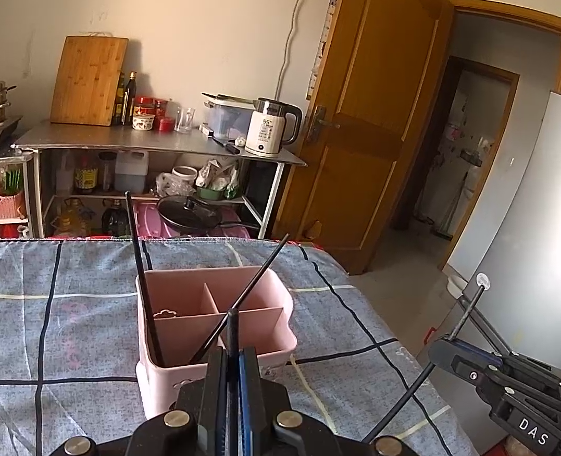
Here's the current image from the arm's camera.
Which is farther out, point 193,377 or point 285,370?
point 285,370

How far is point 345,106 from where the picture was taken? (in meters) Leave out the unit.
1.47

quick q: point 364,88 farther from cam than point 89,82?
yes

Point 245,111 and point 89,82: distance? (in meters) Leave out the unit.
0.74

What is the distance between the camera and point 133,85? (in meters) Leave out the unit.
1.29

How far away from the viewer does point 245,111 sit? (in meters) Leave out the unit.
1.39

